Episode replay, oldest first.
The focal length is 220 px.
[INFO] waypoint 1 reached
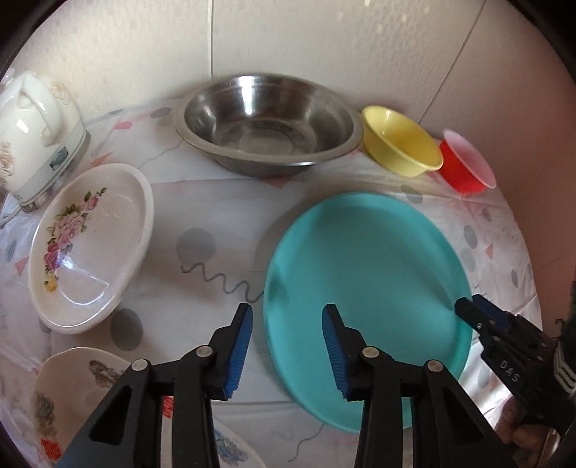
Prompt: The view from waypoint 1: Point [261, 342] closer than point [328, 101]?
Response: Yep.

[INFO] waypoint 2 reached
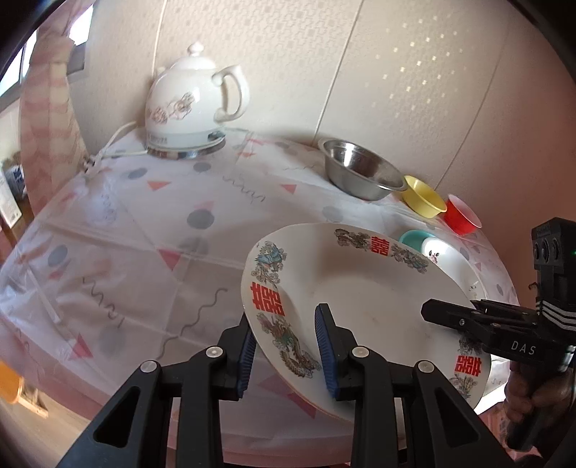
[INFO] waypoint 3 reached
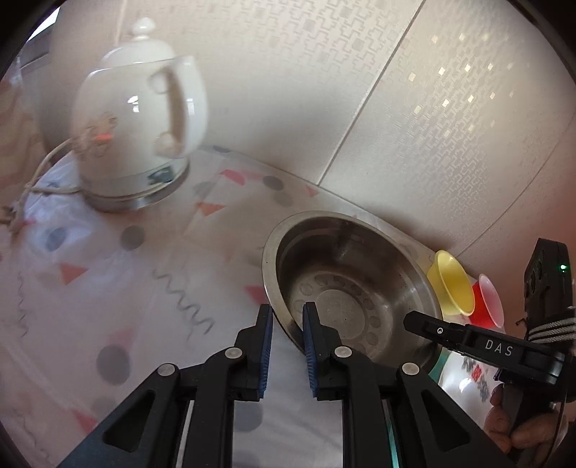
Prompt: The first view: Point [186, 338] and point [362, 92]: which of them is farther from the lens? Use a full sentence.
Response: Out of point [186, 338] and point [362, 92], the one further from the camera is point [362, 92].

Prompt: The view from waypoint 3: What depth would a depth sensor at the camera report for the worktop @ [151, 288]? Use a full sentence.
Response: The depth of the worktop @ [151, 288] is 15.9 centimeters.

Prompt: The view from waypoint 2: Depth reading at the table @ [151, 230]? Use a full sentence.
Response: The range from the camera to the table @ [151, 230] is 20.2 centimeters.

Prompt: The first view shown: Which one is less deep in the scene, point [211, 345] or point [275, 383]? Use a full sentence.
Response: Of point [211, 345] and point [275, 383], the camera is closer to point [211, 345].

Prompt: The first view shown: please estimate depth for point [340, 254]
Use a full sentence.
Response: Seen from the camera, point [340, 254] lies at a depth of 17.1 centimeters.

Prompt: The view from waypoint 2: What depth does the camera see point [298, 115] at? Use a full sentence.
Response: Point [298, 115] lies at roughly 40.9 centimeters from the camera.

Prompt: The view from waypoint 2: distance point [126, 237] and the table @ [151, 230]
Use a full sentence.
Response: In the real scene, point [126, 237] and the table @ [151, 230] are separated by 3.0 centimeters, point to point.

